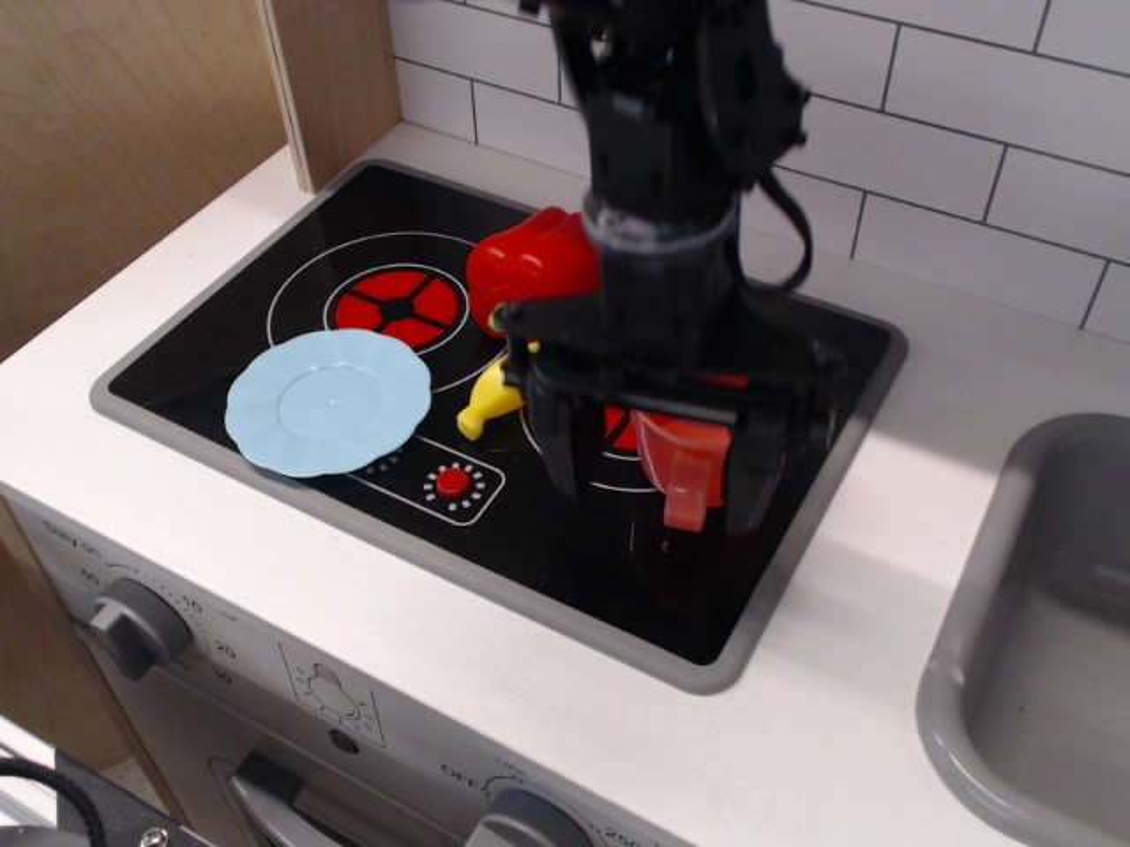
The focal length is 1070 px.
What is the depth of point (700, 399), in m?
0.32
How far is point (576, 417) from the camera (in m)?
0.33
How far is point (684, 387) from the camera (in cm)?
31.9
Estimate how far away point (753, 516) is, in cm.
32.5
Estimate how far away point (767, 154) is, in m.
0.26
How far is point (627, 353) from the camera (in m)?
0.30
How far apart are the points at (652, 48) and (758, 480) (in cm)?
14.0
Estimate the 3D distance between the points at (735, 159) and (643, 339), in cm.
6.1
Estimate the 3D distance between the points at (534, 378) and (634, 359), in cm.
3.6
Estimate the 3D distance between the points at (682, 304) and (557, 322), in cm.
4.9
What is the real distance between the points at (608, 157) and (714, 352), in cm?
6.8
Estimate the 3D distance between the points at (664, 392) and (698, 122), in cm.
9.3
